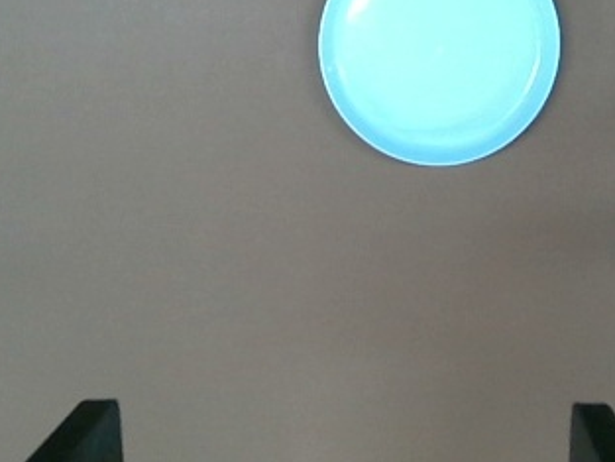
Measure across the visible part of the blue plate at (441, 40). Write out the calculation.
Actual span ≈ 18.5 cm
Edges: (319, 44), (559, 44)
Apparent span = 559 − 319 = 240 px
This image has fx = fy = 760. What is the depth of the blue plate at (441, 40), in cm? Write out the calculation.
Depth = focal length × actual span / apparent span = 760 × 18.5 / 240 = 58.6 cm
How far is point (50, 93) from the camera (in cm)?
62.6
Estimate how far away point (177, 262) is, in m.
0.645
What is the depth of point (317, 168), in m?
0.625
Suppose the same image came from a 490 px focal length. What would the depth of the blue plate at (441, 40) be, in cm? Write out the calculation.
Depth = focal length × actual span / apparent span = 490 × 18.5 / 240 = 37.8 cm
